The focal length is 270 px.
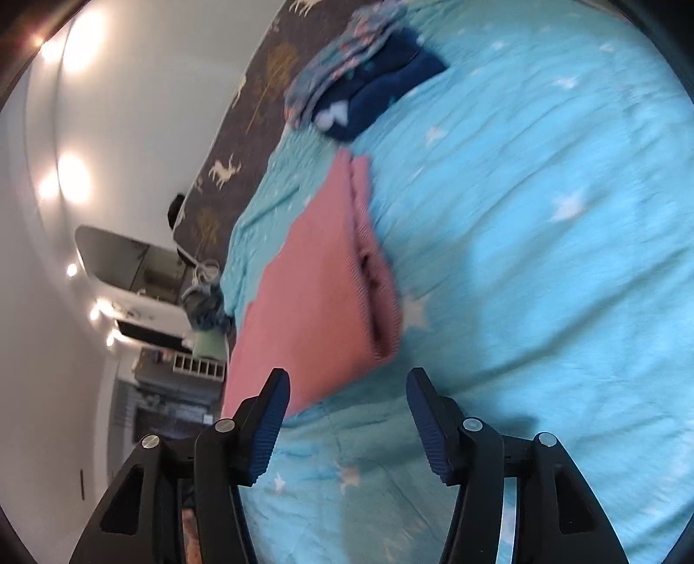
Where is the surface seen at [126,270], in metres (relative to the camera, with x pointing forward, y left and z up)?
(2.669, 3.035, 0.480)

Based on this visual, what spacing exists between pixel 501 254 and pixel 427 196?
7.0 centimetres

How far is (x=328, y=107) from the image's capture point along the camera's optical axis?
0.254m

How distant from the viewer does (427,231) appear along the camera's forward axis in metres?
0.152

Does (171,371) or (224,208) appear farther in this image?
(171,371)

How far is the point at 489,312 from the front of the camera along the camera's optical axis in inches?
4.35

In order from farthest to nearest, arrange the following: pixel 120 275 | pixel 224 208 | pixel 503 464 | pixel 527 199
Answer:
1. pixel 120 275
2. pixel 224 208
3. pixel 527 199
4. pixel 503 464

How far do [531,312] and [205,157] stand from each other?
1.584m

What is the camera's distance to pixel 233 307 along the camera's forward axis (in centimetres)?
118.8

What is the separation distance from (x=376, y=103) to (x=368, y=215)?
17.0 cm

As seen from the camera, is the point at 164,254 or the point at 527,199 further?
the point at 164,254

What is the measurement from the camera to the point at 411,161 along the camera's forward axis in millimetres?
187

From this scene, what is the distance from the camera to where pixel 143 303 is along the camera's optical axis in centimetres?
256.2

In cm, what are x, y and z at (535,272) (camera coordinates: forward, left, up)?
(9.6, -8.2, 1.4)

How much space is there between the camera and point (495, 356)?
0.338 ft

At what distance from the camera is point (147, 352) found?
333.9 cm

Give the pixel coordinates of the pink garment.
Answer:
(316,303)

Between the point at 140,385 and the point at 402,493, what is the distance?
193.35 inches
